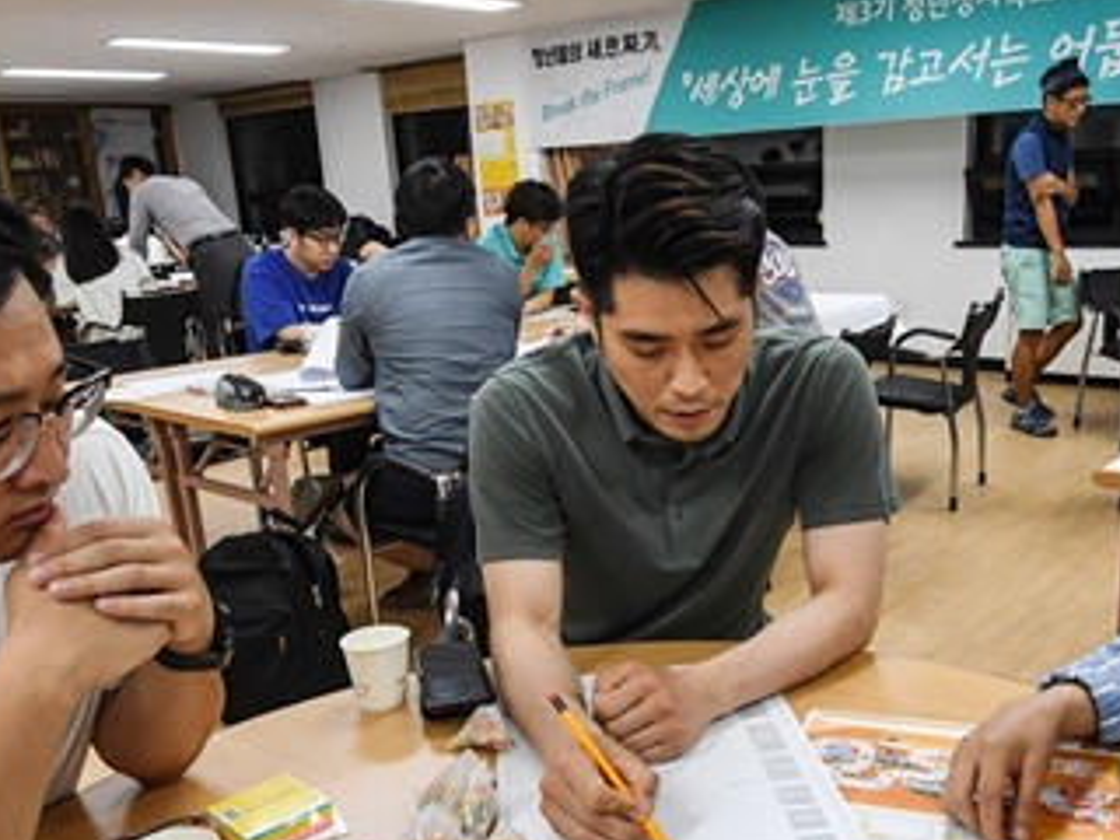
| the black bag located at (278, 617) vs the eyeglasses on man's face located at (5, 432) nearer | eyeglasses on man's face |
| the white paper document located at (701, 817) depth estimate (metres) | 0.870 |
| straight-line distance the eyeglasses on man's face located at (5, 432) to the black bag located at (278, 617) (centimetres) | 97.8 |
